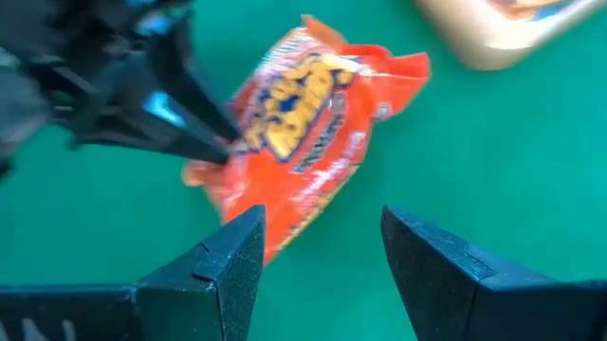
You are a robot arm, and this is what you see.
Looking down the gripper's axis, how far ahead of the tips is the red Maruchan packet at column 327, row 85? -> 0.075 meters along the approach axis.
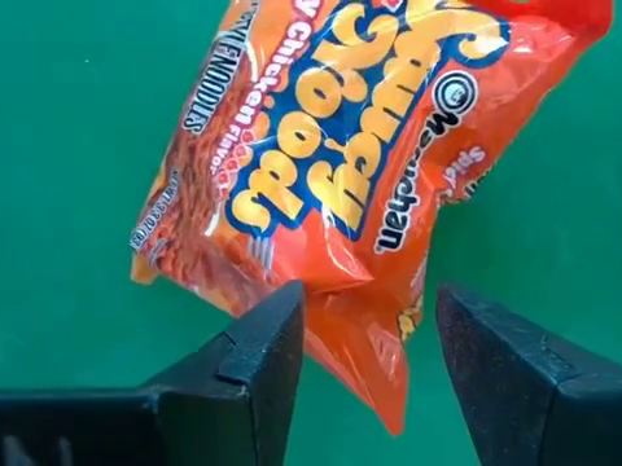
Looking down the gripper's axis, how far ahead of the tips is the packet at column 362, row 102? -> 0.026 meters along the approach axis.
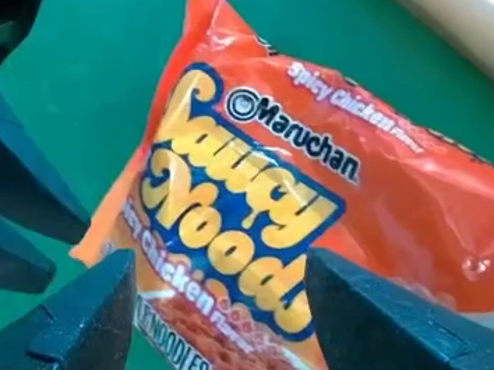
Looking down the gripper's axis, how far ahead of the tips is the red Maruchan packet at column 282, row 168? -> 0.037 meters along the approach axis.
